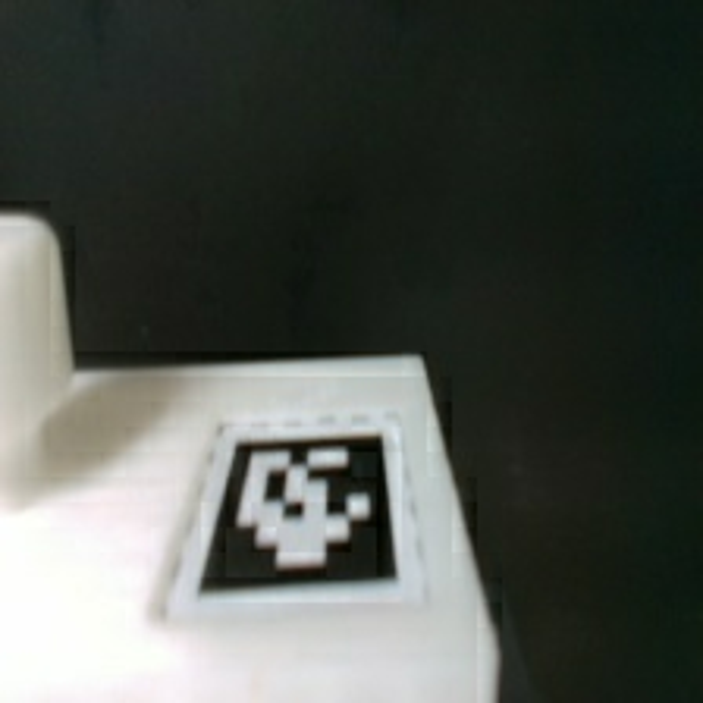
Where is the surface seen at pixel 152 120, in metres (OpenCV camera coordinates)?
(-0.049, -0.030, 0.119)

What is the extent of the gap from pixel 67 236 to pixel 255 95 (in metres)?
0.05

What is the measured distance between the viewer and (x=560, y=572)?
150 millimetres

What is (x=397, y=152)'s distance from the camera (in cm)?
12.2

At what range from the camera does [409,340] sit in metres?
0.13

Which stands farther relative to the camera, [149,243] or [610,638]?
[610,638]

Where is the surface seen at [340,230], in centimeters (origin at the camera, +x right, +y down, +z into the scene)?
(-0.4, -1.6, 12.6)

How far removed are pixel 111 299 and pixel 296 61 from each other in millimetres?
59

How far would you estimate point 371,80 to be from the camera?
118 millimetres

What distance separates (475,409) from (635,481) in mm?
49

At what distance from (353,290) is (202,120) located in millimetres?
43

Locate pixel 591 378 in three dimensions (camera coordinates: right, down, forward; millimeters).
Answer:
(64, 5, 136)

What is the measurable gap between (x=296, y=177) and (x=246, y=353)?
0.03 metres

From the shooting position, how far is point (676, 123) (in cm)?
12.2

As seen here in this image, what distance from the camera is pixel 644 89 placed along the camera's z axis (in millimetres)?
120

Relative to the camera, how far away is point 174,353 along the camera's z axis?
0.13 meters

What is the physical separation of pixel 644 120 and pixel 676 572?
0.08 m

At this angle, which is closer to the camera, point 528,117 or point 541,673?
point 528,117

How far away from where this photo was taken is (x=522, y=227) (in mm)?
126

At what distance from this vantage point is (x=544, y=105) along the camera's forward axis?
120 mm

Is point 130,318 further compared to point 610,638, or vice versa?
point 610,638
